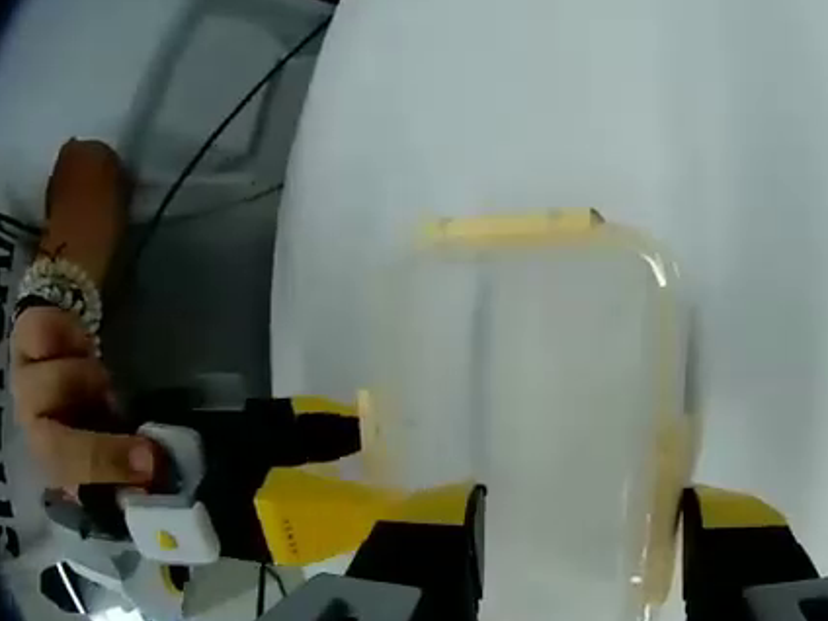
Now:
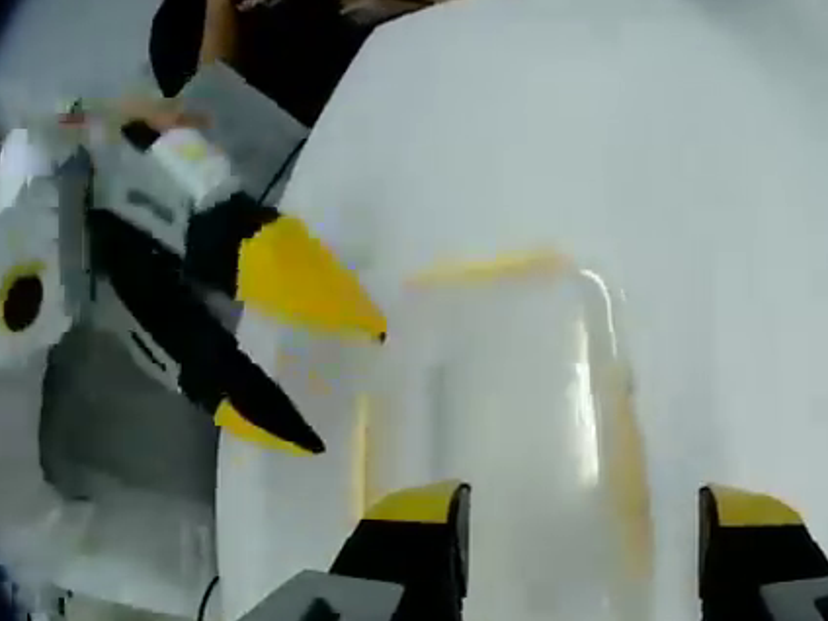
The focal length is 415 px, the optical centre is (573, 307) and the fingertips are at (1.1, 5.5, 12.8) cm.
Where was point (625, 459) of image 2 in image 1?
[658, 457]
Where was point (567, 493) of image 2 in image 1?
[598, 489]
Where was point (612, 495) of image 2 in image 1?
[642, 490]
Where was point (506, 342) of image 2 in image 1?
[545, 311]
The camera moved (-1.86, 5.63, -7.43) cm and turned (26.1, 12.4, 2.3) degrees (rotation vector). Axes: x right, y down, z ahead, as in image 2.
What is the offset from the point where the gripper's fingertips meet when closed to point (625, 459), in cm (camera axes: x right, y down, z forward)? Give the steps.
Match in image 1: (658, 457)
Lens distortion: small
Without the rotation = (658, 457) rotated by (-26.1, -12.4, -2.3) degrees = (591, 724)
Disparity in y = 724 − 459 = 265 px
Pixels from centre = 724 − 307 = 417 px
Depth = (focal length × move down − pixels from centre × move ahead) ÷ disparity = (415 × 5.63 − 417 × (-7.43)) ÷ 265 = (2336.45 − (-3098.31)) ÷ 265 = 5434.76 ÷ 265 = 20.5 cm
Right of the camera ≈ 2.7 cm
Down from the camera ≈ 8.0 cm
From the fingertips = (right, down, depth) − fingertips = (2.7, 8.0, 20.5) − (1.1, 5.5, 12.8) = (1.6, 2.5, 7.7) cm
If I closed now, would that point be between the fingertips? no
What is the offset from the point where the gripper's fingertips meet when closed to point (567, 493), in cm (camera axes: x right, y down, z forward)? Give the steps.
Match in image 1: (598, 489)
Lens distortion: small
Without the rotation = (598, 489) rotated by (-26.1, -12.4, -2.3) degrees = (513, 803)
Disparity in y = 803 − 493 = 310 px
Pixels from centre = 803 − 307 = 496 px
Depth = (focal length × move down − pixels from centre × move ahead) ÷ disparity = (415 × 5.63 − 496 × (-7.43)) ÷ 310 = (2336.45 − (-3685.28)) ÷ 310 = 6021.73 ÷ 310 = 19.4 cm
Right of the camera ≈ -0.3 cm
Down from the camera ≈ 9.4 cm
From the fingertips = (right, down, depth) − fingertips = (-0.3, 9.4, 19.4) − (1.1, 5.5, 12.8) = (-1.4, 3.9, 6.6) cm
If I closed now, would that point be between the fingertips? no
